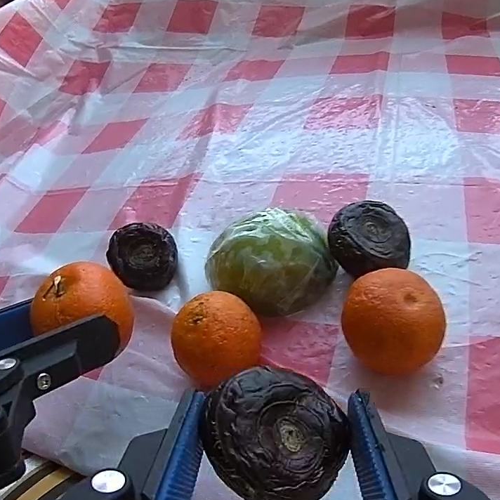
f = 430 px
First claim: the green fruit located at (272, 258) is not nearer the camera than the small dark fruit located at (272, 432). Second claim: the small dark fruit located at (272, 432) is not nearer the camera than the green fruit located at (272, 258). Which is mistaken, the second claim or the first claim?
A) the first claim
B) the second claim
B
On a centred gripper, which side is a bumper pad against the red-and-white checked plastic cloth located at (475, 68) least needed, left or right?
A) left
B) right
A
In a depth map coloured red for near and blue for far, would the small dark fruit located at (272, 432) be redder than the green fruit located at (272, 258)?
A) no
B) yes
B
